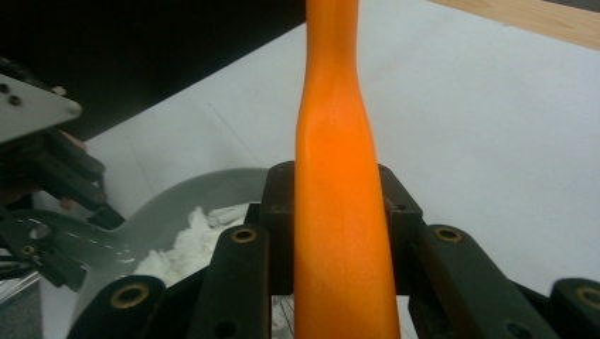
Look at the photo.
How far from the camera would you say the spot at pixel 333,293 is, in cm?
6.7 cm
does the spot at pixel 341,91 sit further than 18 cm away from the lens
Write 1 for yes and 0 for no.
0
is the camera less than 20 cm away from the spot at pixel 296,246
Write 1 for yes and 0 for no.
1
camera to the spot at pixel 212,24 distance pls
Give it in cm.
37.2 cm
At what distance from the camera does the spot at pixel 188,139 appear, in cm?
30.9 cm
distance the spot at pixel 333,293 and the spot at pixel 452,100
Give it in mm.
255 mm
